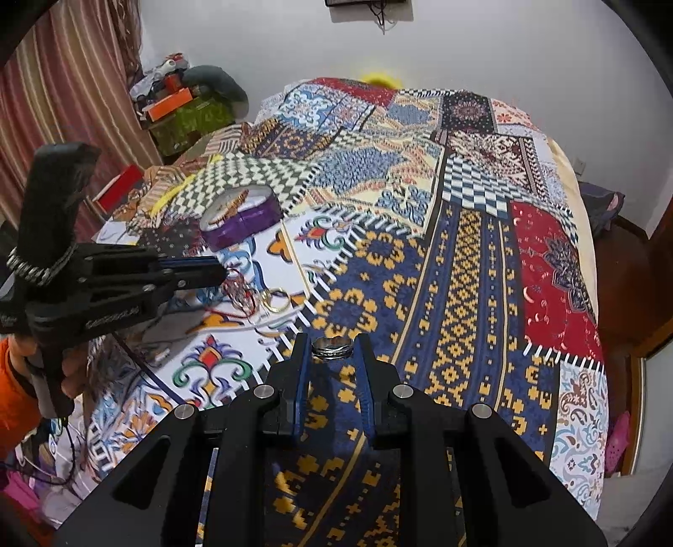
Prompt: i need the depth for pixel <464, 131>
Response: Seen from the camera, pixel <464, 131> lies at a depth of 19 in.

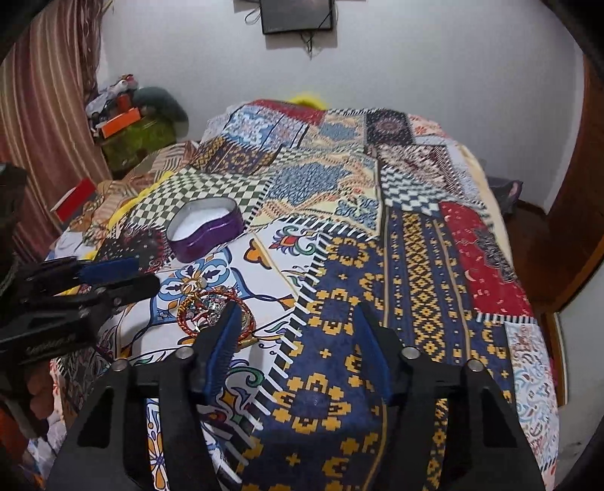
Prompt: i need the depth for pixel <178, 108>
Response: Seen from the camera, pixel <178, 108> lies at a depth of 51 in.

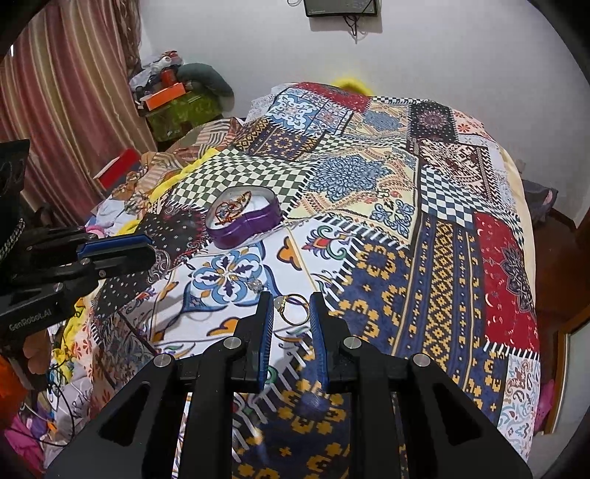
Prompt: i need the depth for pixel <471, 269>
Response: Seen from the camera, pixel <471, 269> lies at a depth of 7 in.

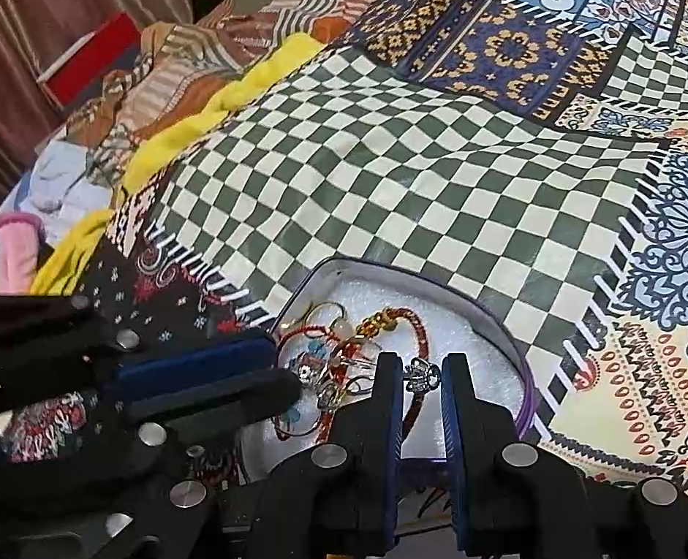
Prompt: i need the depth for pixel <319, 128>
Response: Seen from the camera, pixel <319, 128> lies at a depth of 10 in.

